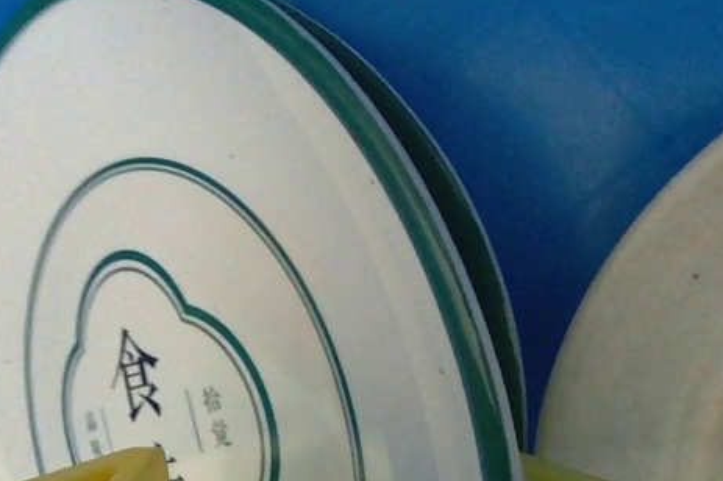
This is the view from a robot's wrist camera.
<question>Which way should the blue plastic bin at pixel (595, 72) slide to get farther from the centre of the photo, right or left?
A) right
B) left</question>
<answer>A) right</answer>
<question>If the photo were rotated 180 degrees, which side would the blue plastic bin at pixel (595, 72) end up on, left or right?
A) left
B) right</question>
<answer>A) left</answer>
